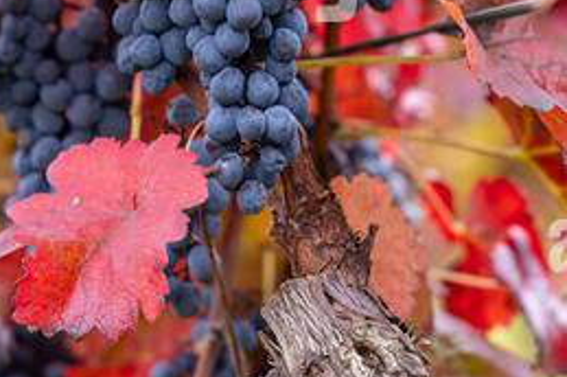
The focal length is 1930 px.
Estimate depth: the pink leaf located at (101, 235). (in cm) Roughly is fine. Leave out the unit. 68
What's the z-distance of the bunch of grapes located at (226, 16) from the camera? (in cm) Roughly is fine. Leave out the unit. 67
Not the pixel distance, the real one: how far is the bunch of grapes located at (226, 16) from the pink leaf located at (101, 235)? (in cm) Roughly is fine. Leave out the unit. 9
